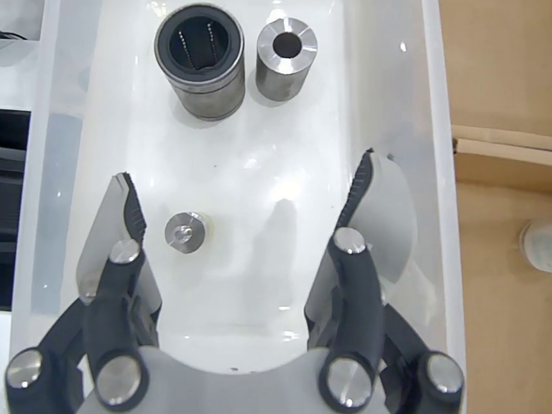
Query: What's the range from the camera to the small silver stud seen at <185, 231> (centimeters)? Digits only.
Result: 19.1
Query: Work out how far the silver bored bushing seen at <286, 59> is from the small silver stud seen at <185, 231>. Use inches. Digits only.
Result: 4.9
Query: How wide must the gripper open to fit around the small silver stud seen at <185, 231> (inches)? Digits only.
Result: 1.0
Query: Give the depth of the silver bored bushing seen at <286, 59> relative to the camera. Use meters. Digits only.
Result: 0.192
